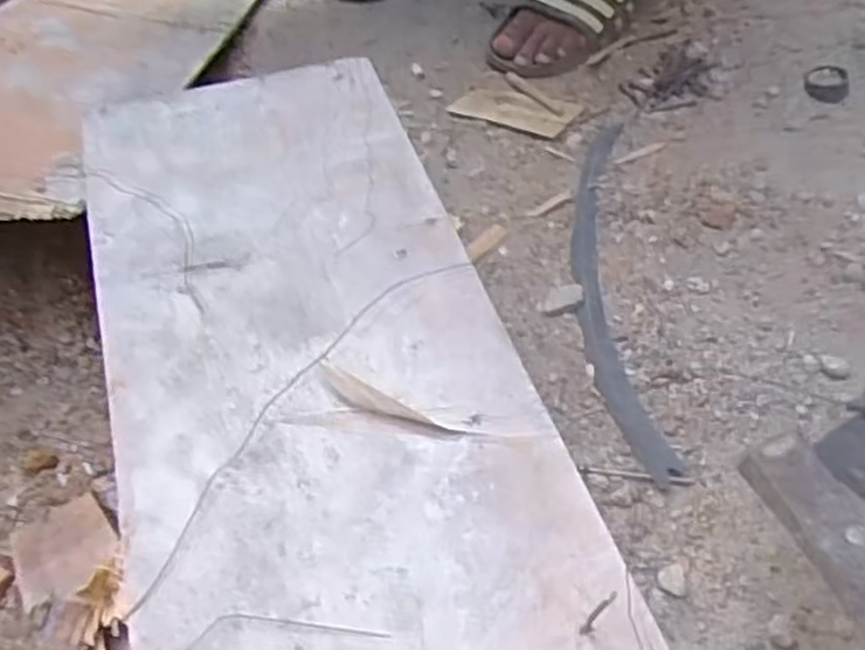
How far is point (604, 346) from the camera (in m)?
0.66
